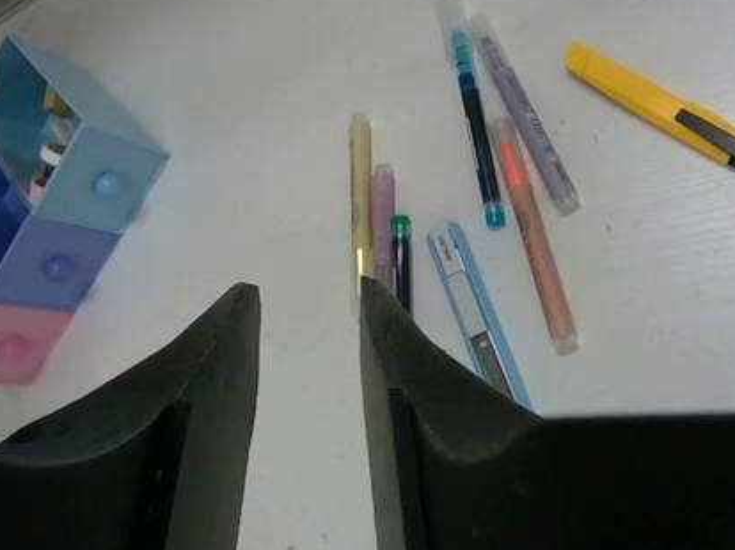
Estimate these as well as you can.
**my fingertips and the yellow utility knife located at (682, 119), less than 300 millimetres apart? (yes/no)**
Yes

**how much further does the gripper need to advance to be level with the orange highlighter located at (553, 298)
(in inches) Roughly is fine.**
Roughly 4 inches

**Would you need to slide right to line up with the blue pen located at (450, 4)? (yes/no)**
Yes

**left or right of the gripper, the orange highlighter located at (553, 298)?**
Right

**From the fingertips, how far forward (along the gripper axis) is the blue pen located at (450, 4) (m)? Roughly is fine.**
Roughly 0.26 metres

